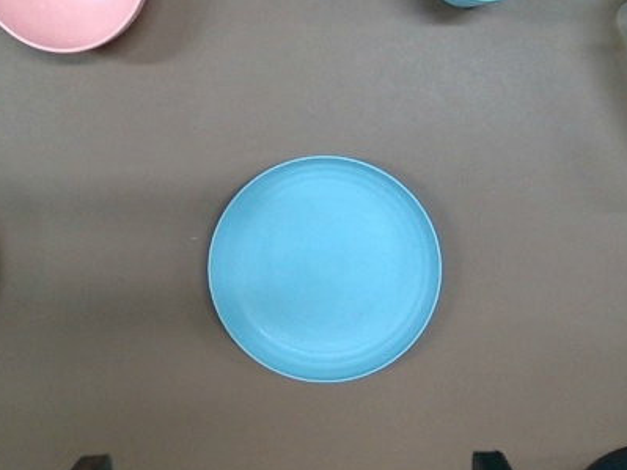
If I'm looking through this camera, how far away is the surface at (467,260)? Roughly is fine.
21 in.
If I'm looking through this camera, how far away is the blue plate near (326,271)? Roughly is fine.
21 in.
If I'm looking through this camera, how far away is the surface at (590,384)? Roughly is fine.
22 in.
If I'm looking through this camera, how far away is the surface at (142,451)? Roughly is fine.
23 in.
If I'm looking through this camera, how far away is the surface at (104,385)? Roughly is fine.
22 in.
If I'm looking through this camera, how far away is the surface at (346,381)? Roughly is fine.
22 in.
